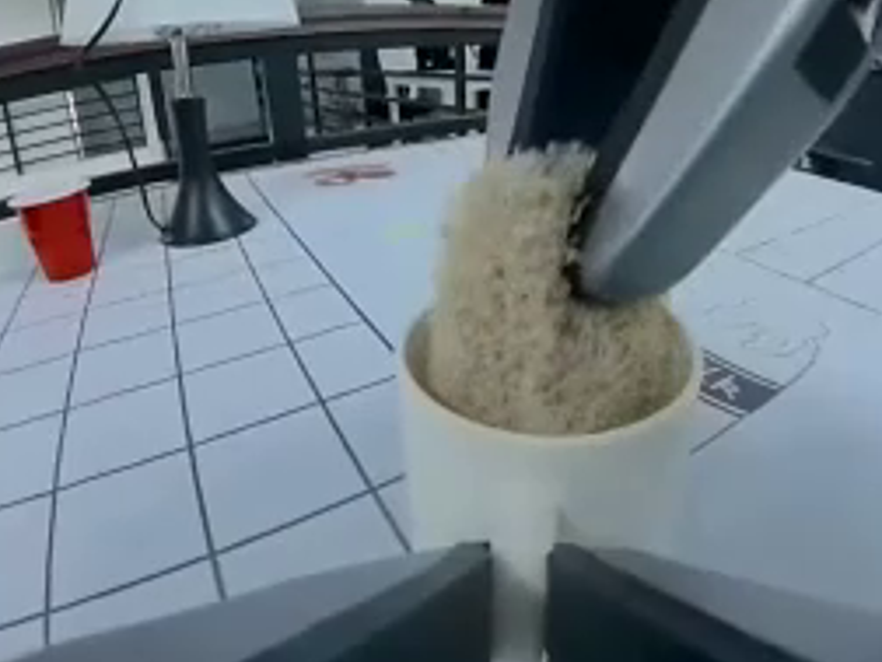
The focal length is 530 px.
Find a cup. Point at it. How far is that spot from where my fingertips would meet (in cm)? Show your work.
Where the fingertips would meet: at (547, 531), depth ≈ 11.0 cm
Cup: at (505, 492), depth ≈ 11.9 cm
Ahead = object depth - fingertip depth = 11.9 - 11.0 = 0.9 cm
Right of the fingertips ≈ -0.9 cm
Down from the fingertips ≈ -0.6 cm
Total distance = √(ahead² + right² + down²) = √(0.9² + (-0.9)² + (-0.6)²) = 1.4 cm
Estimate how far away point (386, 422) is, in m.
0.248
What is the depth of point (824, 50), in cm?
8.3
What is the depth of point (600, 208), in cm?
10.2
